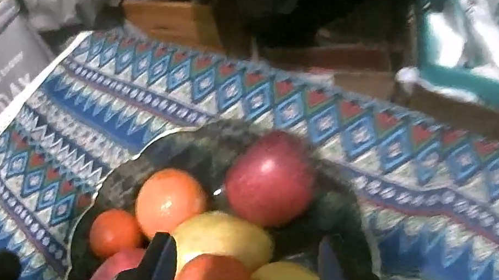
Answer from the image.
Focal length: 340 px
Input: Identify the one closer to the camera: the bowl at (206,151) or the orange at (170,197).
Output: orange
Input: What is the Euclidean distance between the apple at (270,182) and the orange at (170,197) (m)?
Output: 0.085
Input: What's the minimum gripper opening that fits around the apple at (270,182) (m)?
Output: 0.070
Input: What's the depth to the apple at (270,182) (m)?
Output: 0.228
